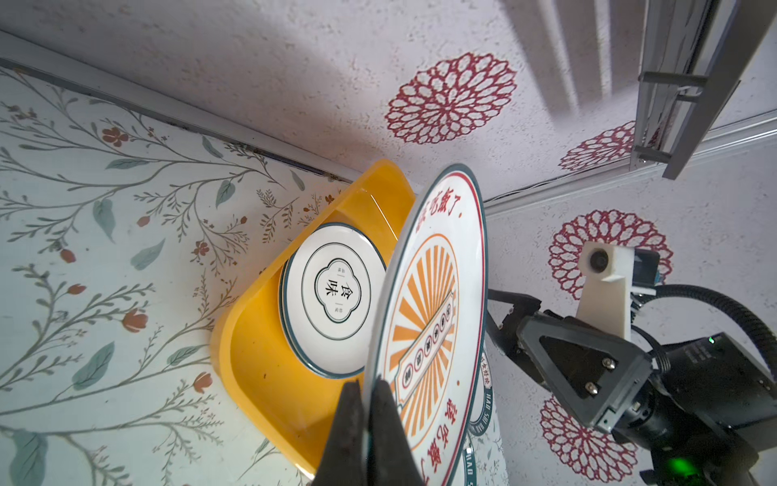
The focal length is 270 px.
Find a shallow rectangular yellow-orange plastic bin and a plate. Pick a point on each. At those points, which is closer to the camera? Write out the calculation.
Shallow rectangular yellow-orange plastic bin: at (284, 397), depth: about 29.1 cm
Plate: at (336, 269), depth: about 35.7 cm
Compare the depths: 29.1 < 35.7
Closer: shallow rectangular yellow-orange plastic bin
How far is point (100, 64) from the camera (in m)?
0.248
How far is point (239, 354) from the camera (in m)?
0.266
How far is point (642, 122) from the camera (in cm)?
24.7
